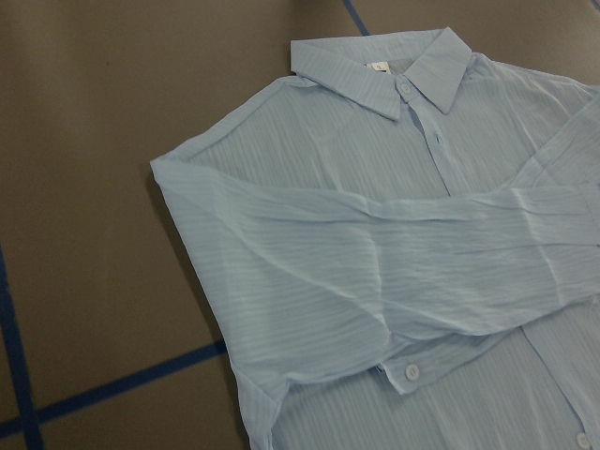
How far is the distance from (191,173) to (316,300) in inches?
5.85

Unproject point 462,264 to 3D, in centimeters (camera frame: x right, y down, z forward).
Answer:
(14.6, 3.4, 39.3)

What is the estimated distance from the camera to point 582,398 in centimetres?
36.4

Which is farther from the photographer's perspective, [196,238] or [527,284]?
[527,284]

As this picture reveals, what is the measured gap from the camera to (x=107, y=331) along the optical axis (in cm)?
30.6

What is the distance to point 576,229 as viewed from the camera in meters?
0.441

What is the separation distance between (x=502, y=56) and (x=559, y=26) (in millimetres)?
134

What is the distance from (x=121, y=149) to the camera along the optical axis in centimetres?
36.7

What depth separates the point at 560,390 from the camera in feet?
1.194

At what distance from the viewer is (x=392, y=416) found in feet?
1.064

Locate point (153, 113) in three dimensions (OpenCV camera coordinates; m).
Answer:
(-0.131, -0.101, 0.388)

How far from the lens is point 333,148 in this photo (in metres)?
0.417

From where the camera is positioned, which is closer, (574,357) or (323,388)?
(323,388)

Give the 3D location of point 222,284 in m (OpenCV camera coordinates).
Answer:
(-0.060, 0.044, 0.337)

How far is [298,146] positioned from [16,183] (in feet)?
0.764

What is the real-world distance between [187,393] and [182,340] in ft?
0.119

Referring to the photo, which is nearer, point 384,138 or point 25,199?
point 25,199

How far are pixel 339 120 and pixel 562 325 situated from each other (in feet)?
0.916

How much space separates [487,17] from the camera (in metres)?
0.561

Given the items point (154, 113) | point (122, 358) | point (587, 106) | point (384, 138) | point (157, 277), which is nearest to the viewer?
point (122, 358)

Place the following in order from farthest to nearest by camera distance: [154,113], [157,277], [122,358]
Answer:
[154,113]
[157,277]
[122,358]

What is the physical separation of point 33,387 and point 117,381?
5.2cm

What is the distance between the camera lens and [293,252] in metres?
0.362
